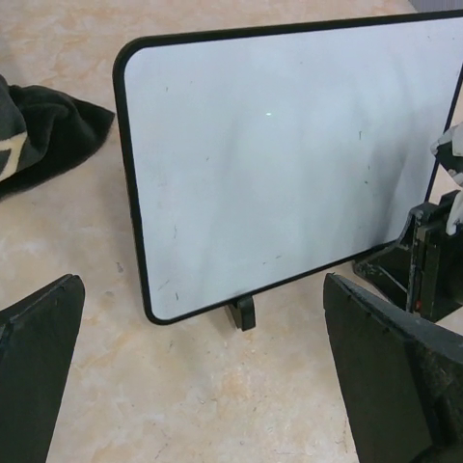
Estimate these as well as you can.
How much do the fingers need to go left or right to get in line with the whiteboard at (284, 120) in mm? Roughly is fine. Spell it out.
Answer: Fifty-five millimetres to the right
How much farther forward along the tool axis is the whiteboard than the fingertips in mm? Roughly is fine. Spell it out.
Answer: One hundred fifty-six millimetres
